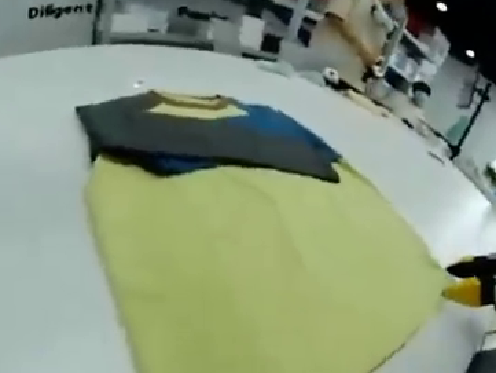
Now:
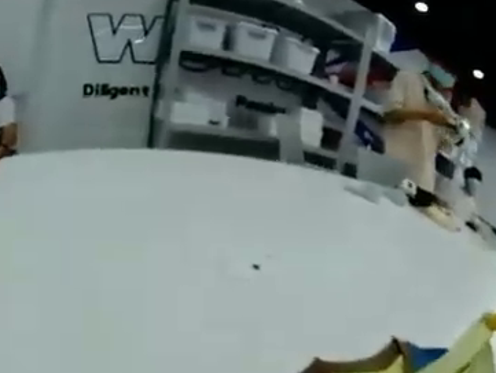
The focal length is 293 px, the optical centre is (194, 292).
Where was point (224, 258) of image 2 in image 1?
[123, 81]
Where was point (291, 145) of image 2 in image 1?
[231, 47]
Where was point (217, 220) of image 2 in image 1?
[126, 70]
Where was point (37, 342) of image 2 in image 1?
[5, 114]
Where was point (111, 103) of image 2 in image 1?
[56, 22]
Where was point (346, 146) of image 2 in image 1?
[286, 48]
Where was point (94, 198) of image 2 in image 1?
[40, 70]
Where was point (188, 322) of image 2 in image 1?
[92, 98]
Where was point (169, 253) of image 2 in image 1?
[87, 81]
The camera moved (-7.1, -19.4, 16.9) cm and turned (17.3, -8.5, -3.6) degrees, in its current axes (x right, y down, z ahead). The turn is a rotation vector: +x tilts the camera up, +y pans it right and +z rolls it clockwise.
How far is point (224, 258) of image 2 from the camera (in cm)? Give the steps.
Same point in image 1: (123, 81)
Lens distortion: too large to triangulate
Depth ≈ 33.4 cm
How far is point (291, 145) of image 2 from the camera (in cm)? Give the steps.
Same point in image 1: (231, 47)
Lens distortion: too large to triangulate
Depth ≈ 168.3 cm
